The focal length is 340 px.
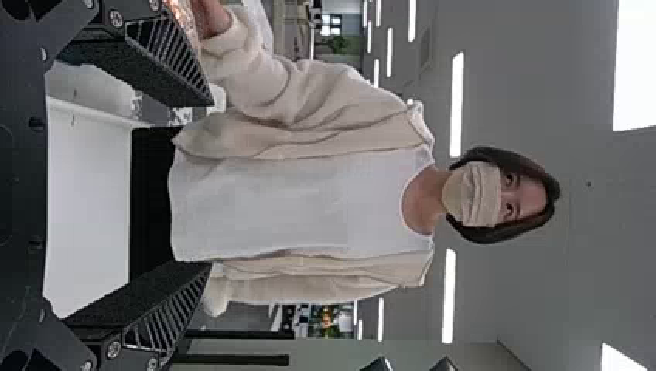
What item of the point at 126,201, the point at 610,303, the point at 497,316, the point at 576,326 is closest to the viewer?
the point at 126,201

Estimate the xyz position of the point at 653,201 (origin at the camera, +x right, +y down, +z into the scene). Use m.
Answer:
(1.595, 0.087, 1.632)

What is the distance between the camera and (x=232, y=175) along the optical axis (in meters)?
0.716

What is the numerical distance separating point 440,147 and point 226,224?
173.53 inches

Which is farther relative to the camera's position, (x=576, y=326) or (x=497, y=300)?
(x=497, y=300)

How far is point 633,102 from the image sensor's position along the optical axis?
174.4cm

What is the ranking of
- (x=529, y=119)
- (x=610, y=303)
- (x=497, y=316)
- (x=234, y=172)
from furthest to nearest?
(x=497, y=316) > (x=529, y=119) > (x=610, y=303) > (x=234, y=172)

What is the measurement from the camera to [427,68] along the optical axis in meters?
5.374

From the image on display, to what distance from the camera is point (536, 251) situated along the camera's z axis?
251.3cm

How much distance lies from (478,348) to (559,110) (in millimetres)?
2019

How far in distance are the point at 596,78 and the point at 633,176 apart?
0.673 meters

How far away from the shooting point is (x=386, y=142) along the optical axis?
0.722 meters

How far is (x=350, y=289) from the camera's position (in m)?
0.822

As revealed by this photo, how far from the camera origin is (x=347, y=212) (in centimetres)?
72.4

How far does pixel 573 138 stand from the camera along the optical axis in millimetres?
2186

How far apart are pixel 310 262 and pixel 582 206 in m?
2.114

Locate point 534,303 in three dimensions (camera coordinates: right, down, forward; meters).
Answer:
(1.552, 0.903, 2.502)

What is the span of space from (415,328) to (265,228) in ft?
18.305

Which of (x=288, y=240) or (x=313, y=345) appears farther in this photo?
(x=313, y=345)

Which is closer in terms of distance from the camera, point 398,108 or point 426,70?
point 398,108

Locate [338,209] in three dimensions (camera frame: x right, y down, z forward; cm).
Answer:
(2.1, 5.5, 72.0)

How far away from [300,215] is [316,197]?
52mm

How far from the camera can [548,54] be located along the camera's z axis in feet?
8.089
